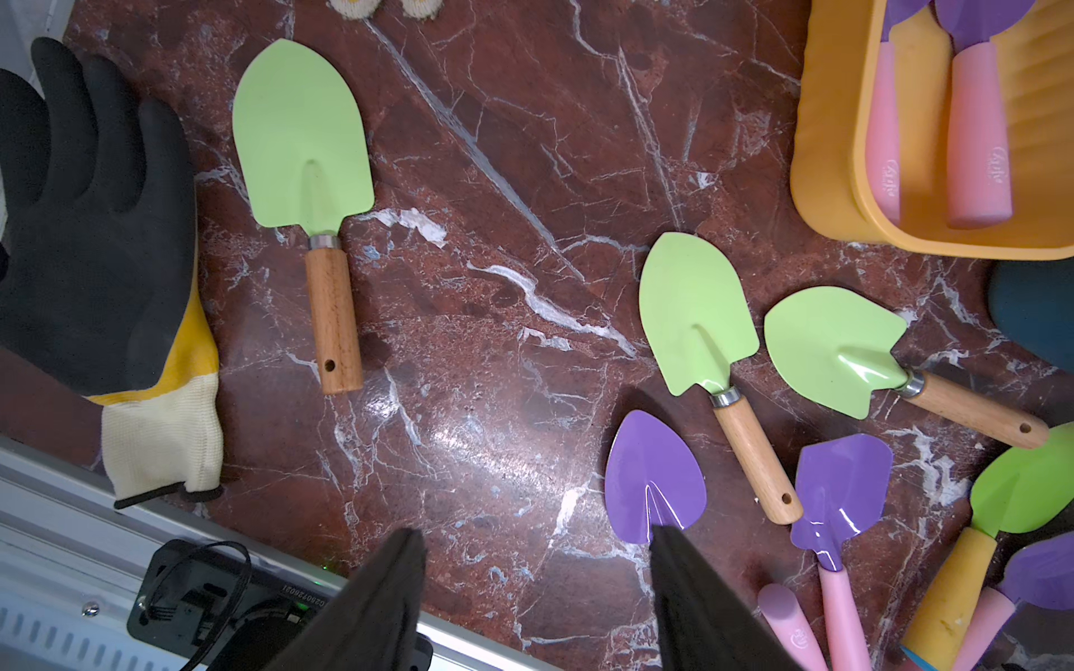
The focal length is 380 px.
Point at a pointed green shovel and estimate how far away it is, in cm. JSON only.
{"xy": [296, 119], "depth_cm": 22.2}
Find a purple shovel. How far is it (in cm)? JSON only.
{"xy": [654, 481], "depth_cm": 26.2}
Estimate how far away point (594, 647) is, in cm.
28.9
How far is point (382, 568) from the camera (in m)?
0.079
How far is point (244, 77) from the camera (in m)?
0.216
